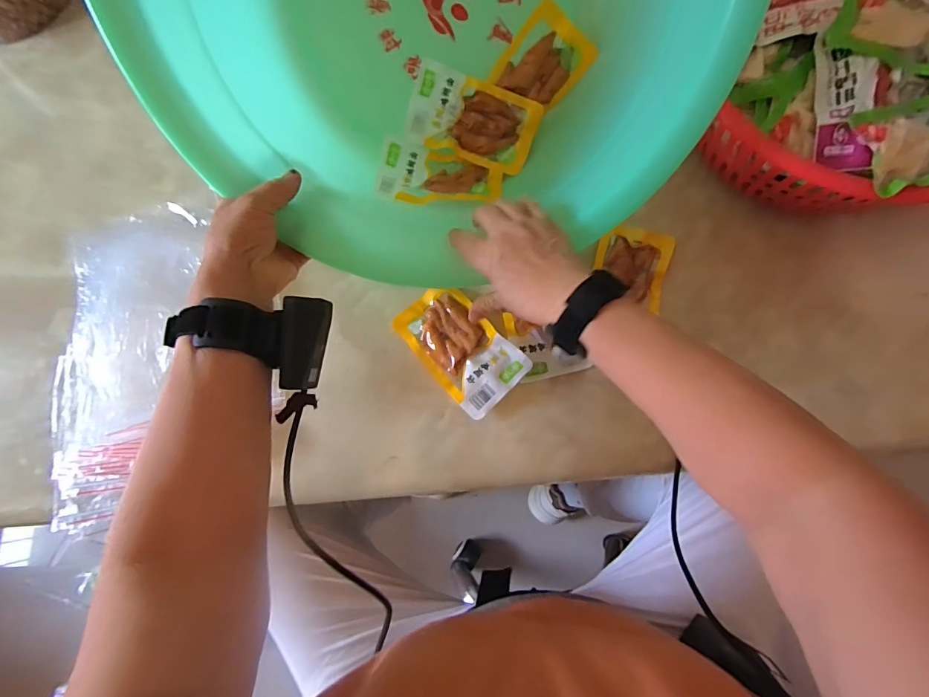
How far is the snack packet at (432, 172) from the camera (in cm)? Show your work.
Endpoints: (379, 166), (501, 193)
True size ≈ 14.0 cm
Size in pixels = √((501 - 379)² + (193 - 166)²) = 125 px
Focal length ≈ 430 px
Depth = focal length · true size / size in pixels = 430 · 14.0 / 125 = 48.2 cm
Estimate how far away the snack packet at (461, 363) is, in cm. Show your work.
Endpoints: (414, 302), (506, 394)
True size ≈ 13.8 cm
Size in pixels = √((506 - 414)² + (394 - 302)²) = 130 px
Depth = focal length · true size / size in pixels = 430 · 13.8 / 130 = 45.6 cm
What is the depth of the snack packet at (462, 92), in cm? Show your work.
Endpoints: (410, 97), (532, 143)
True size ≈ 14.3 cm
Size in pixels = √((532 - 410)² + (143 - 97)²) = 130 px
Depth = focal length · true size / size in pixels = 430 · 14.3 / 130 = 47.3 cm
